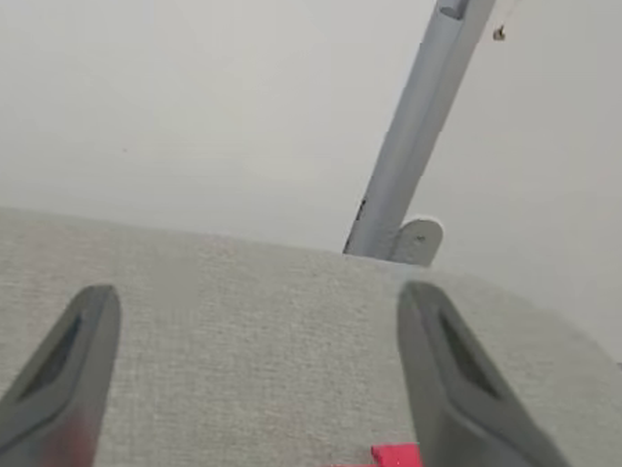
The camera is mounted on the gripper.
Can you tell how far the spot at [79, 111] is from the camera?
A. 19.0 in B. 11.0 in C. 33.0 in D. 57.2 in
A. 19.0 in
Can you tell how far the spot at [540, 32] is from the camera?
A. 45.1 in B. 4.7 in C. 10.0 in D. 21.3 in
D. 21.3 in
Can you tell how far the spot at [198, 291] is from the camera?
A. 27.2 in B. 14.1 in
B. 14.1 in
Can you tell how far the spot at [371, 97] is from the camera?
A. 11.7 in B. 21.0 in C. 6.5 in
B. 21.0 in
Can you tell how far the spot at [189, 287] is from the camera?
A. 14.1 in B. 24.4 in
A. 14.1 in
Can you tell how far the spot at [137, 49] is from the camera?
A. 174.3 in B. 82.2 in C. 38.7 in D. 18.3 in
D. 18.3 in
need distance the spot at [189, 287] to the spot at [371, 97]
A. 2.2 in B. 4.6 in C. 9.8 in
C. 9.8 in
